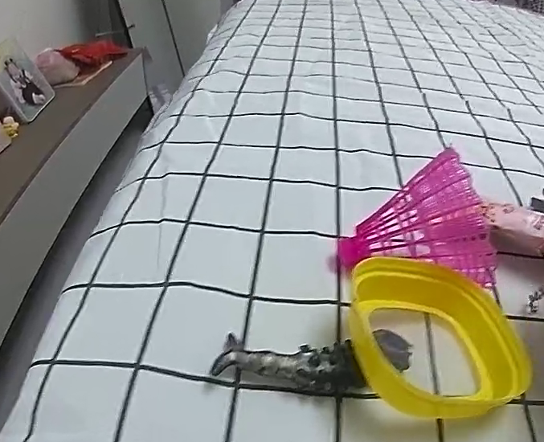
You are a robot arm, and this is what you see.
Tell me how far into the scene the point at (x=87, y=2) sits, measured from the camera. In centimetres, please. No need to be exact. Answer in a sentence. I'd estimate 179 centimetres.
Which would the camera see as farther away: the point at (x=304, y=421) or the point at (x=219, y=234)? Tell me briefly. Probably the point at (x=219, y=234).
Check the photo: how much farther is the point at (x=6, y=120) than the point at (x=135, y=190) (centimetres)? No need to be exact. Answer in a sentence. The point at (x=6, y=120) is farther by 87 centimetres.
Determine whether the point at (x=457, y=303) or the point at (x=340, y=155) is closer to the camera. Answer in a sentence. It looks like the point at (x=457, y=303) is nearer.
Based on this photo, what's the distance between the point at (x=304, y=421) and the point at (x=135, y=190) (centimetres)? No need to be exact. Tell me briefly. Estimated: 17 centimetres.
